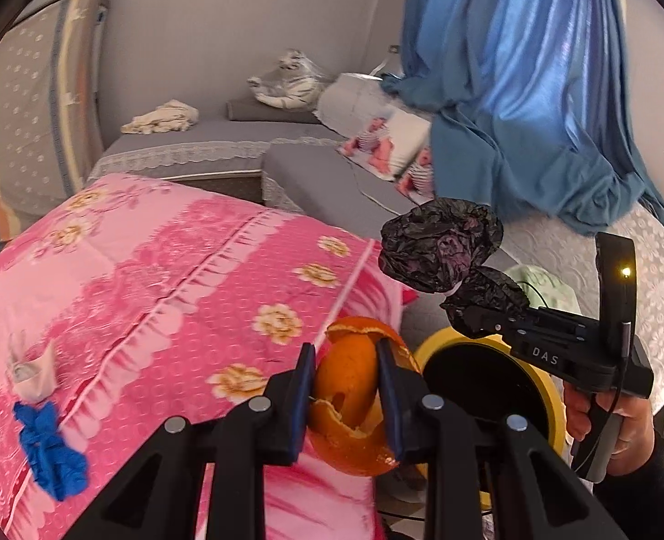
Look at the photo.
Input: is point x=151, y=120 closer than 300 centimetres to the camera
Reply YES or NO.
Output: YES
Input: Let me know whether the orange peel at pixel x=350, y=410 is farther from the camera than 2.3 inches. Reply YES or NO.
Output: YES
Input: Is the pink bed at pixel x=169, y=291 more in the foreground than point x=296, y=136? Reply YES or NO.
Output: YES
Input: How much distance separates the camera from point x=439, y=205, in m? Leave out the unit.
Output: 0.244
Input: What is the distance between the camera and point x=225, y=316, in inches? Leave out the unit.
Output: 11.1
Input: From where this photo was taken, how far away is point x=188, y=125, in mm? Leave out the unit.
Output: 1450
